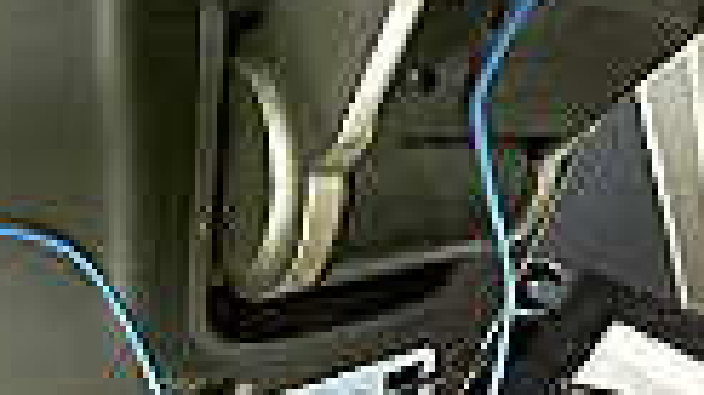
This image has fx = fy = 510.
What's the range from the camera to point (666,317)?
Answer:
About 36.2 inches
From the camera's point of view, which is nearer: point (575,14) or point (655,140)?
Answer:
Point (575,14)
Depth estimate for point (82,123), please.
Answer:
About 8.8 inches
